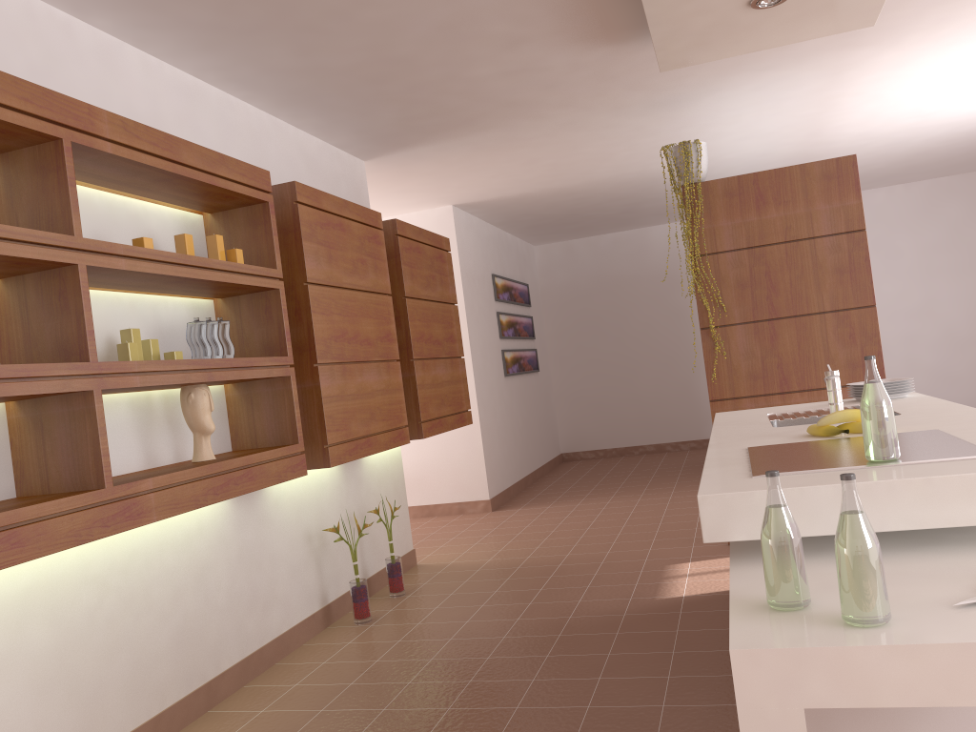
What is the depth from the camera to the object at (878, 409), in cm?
185.8
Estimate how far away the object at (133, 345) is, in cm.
269.4
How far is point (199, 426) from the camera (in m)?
2.88
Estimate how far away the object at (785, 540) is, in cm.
143.4
